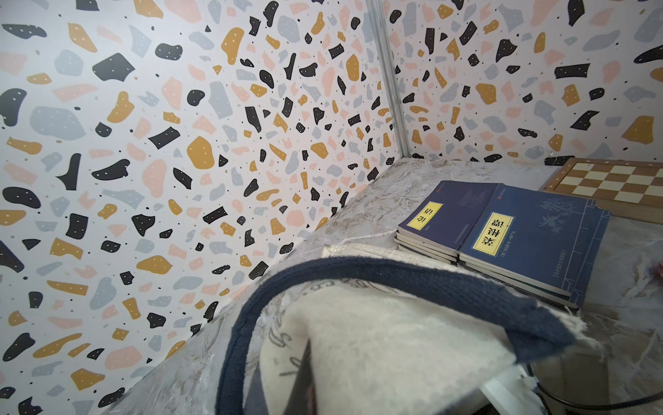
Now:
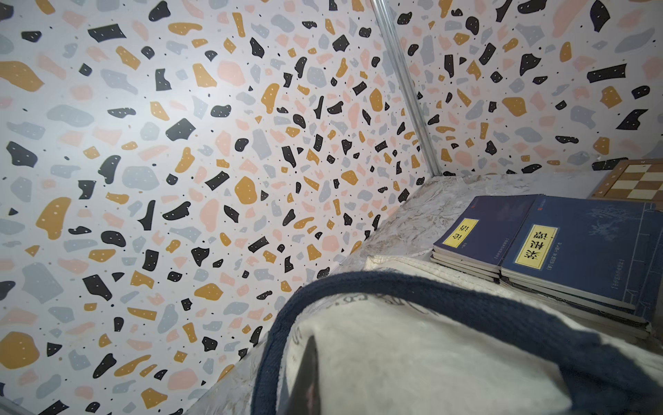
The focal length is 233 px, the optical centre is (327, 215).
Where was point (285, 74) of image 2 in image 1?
[251, 18]
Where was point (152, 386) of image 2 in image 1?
[84, 366]
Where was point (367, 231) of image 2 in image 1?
[334, 208]
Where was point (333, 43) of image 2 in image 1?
out of view
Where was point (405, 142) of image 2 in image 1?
[379, 118]
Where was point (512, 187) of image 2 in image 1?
[475, 175]
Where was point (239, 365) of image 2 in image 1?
[191, 341]
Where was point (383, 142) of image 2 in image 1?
[357, 116]
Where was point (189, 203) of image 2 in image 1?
[127, 162]
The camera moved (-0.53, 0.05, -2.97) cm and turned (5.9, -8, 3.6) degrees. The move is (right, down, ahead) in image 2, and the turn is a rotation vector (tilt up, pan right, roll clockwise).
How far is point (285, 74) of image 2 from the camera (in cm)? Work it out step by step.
Same point in image 1: (251, 18)
Lens distortion: small, but non-square pixels can throw off triangulation
Depth by eye: about 62.4 cm
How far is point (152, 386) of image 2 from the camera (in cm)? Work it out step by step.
Same point in image 1: (84, 366)
Lens distortion: small, but non-square pixels can throw off triangulation
Depth by eye: about 53.7 cm
